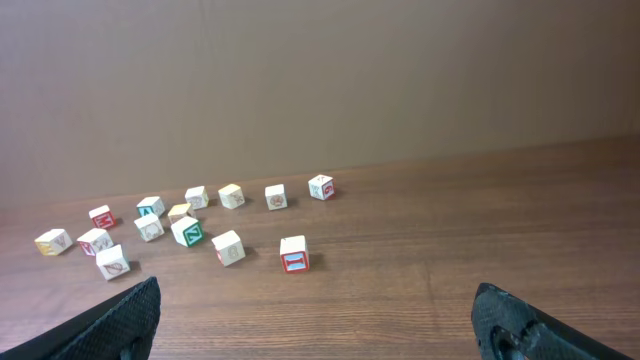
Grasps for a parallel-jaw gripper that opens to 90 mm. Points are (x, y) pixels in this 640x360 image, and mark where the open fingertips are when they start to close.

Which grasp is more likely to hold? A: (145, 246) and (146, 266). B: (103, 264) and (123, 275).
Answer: B

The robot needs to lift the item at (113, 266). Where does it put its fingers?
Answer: [[94, 277], [137, 259]]

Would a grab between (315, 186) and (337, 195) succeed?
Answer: Yes

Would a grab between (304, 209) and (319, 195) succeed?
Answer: No

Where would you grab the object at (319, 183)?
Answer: [[304, 189], [342, 195]]

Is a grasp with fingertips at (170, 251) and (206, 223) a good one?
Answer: Yes

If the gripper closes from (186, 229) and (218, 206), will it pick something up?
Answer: No

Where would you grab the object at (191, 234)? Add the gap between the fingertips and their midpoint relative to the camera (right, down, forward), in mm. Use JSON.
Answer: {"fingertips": [[169, 245], [209, 229]], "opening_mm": 59, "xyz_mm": [-188, 86, 479]}

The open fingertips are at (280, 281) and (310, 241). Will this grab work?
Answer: Yes

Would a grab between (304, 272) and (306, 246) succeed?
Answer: Yes

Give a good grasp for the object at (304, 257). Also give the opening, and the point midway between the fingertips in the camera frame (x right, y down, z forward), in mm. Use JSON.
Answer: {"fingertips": [[275, 262], [318, 257]], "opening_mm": 52, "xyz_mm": [-24, 98, 393]}

